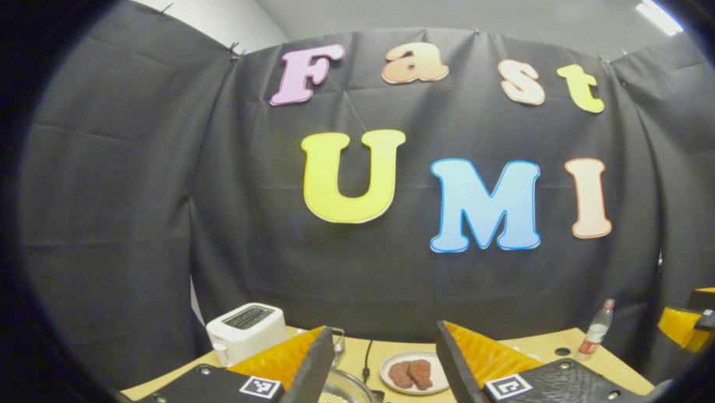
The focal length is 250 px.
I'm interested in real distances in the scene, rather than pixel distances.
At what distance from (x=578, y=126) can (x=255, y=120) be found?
1.295 m

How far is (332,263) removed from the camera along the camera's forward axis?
31.14 inches

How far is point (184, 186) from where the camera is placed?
2.866 feet

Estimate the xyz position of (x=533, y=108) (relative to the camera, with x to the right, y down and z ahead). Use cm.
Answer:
(62.2, -39.3, 66.9)

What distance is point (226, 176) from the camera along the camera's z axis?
92.1cm

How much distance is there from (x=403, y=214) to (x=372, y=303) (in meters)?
0.344

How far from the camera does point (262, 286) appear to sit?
845mm

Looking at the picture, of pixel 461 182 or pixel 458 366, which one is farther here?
pixel 461 182

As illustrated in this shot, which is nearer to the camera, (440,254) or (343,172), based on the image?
(440,254)

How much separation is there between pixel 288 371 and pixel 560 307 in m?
0.949

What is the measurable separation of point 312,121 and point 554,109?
920mm

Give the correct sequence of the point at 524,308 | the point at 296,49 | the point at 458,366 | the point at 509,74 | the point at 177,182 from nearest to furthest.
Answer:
the point at 458,366 → the point at 524,308 → the point at 509,74 → the point at 177,182 → the point at 296,49

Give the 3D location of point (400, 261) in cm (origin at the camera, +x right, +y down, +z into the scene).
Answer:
(13.1, 21.1, 74.2)

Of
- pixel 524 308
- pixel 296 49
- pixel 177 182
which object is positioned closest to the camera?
pixel 524 308

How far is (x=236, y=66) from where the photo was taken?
1042 millimetres

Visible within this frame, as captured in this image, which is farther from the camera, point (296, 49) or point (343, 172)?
point (296, 49)

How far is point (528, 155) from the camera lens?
664mm

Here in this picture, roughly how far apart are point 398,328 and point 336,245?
37.7cm

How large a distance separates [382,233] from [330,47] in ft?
3.002

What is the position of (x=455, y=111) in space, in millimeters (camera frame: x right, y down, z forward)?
(323, -350, 742)

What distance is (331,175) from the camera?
80.8 centimetres

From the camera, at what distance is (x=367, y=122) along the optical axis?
81.3 cm

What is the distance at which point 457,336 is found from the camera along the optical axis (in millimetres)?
111
